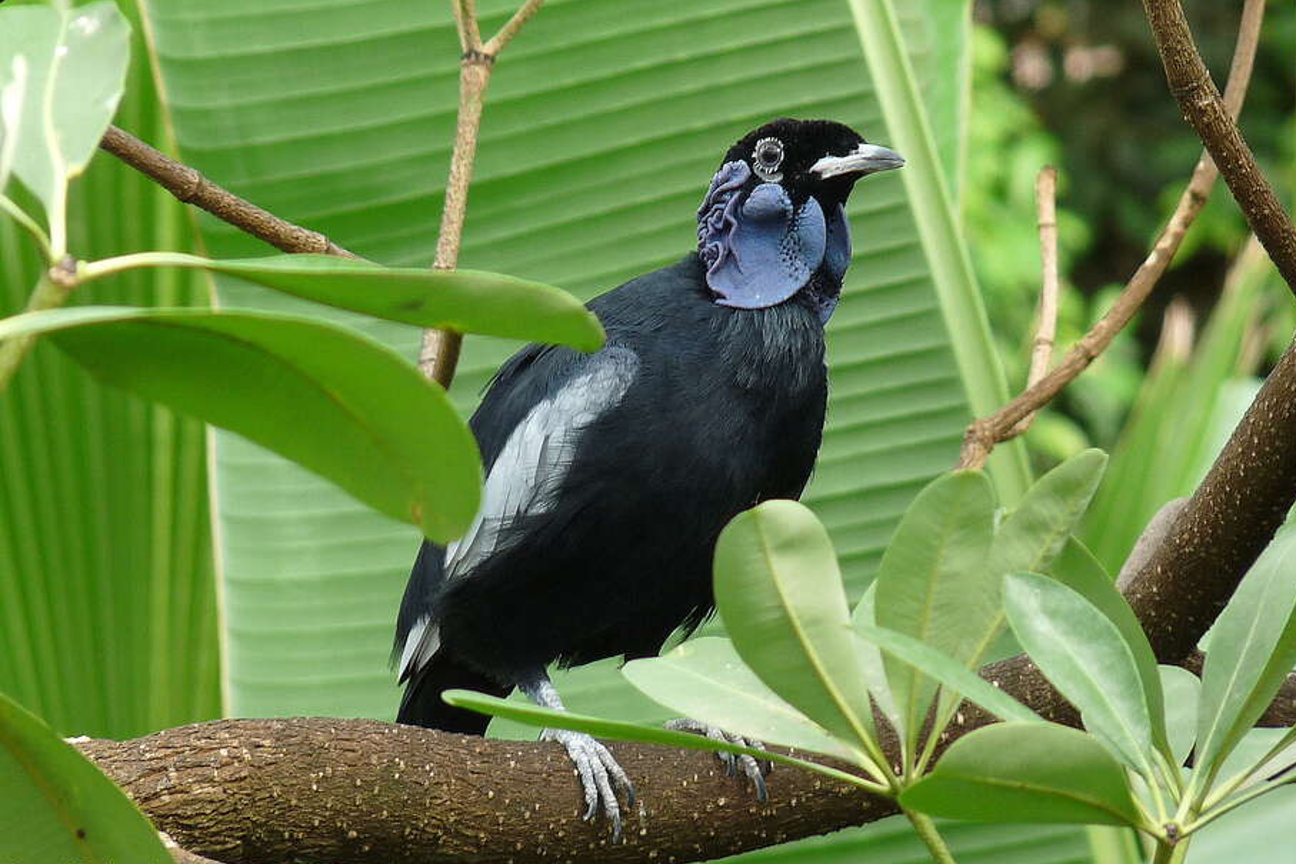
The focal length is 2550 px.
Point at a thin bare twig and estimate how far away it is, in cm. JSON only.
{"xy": [216, 197], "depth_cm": 109.4}
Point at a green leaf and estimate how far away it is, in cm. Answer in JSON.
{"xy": [413, 293], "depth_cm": 72.8}
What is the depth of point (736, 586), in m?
0.743
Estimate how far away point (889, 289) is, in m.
1.346
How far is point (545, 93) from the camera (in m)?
1.359
